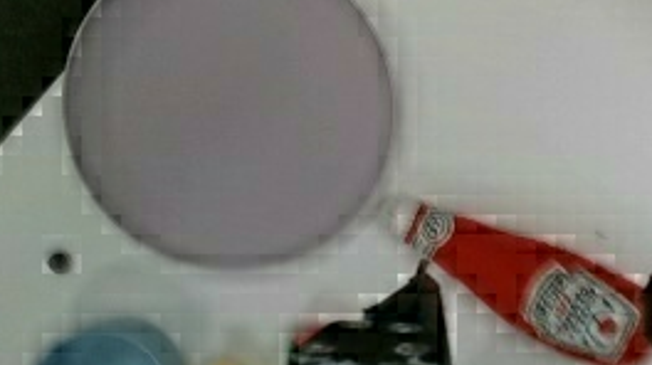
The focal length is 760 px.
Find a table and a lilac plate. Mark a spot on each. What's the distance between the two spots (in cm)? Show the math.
Table: at (603, 62), depth ≈ 60.9 cm
Lilac plate: at (230, 102), depth ≈ 59.7 cm
Difference across the image ≈ 29.6 cm
Depth difference = 60.9 - 59.7 = 1.2 cm
Total distance = √(difference across the image² + depth difference²) = √(29.6² + 1.2²) = 29.6 cm
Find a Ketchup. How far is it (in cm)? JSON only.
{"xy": [532, 287], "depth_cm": 57.3}
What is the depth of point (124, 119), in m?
0.584
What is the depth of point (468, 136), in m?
0.603
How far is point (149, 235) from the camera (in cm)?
58.7
